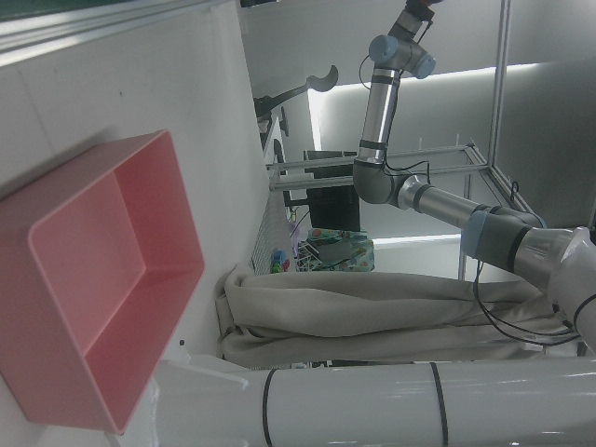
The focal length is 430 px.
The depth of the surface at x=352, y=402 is 63.5 centimeters.
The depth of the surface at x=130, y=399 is 47.0 centimeters.
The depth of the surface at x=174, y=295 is 63.8 centimeters.
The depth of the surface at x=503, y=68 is 146.3 centimeters.
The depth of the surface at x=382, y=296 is 108.1 centimeters.
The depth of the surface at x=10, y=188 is 44.5 centimeters.
